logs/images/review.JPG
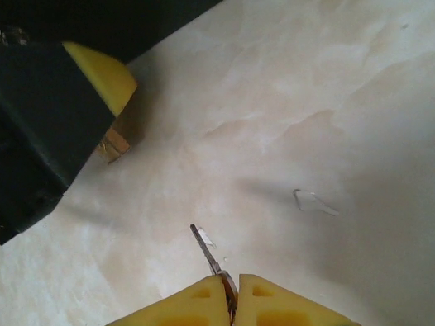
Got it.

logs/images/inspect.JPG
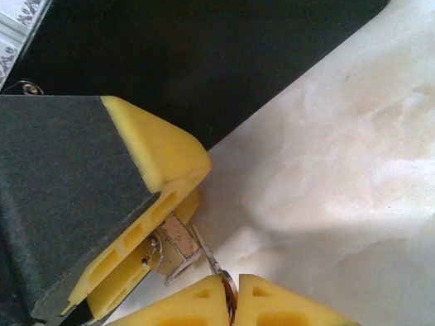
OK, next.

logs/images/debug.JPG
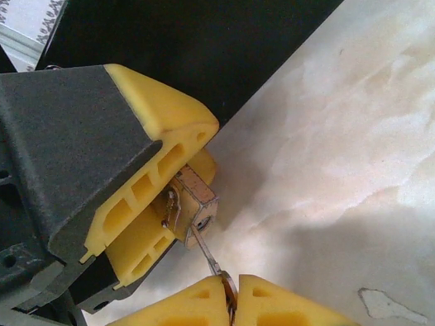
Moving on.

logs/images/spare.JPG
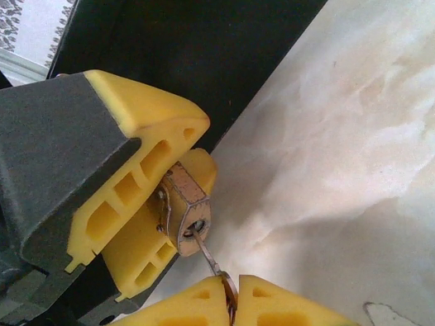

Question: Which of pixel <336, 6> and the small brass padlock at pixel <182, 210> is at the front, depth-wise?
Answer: the small brass padlock at pixel <182, 210>

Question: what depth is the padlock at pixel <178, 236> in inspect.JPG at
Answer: 104 millimetres

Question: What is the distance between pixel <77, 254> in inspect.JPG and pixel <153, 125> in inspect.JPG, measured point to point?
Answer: 45 millimetres

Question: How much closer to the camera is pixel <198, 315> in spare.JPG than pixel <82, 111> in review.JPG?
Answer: 63 millimetres

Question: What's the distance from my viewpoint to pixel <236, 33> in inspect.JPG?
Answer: 119 millimetres

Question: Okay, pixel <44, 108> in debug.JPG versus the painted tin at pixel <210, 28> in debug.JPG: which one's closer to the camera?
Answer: pixel <44, 108> in debug.JPG

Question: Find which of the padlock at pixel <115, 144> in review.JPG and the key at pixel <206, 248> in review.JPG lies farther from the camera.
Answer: the padlock

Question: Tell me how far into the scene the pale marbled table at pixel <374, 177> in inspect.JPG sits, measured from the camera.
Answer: 91 millimetres

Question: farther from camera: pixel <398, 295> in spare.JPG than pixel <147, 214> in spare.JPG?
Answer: no

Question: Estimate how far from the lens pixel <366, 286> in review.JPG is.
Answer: 93 millimetres

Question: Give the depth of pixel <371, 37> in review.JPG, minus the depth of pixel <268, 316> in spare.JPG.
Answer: 28 millimetres

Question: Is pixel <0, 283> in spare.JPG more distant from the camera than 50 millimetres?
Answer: yes

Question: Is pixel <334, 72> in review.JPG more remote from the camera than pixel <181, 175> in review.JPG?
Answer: no

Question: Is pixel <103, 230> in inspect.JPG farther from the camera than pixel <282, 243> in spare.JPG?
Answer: no

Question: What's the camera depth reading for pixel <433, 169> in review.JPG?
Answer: 84 millimetres

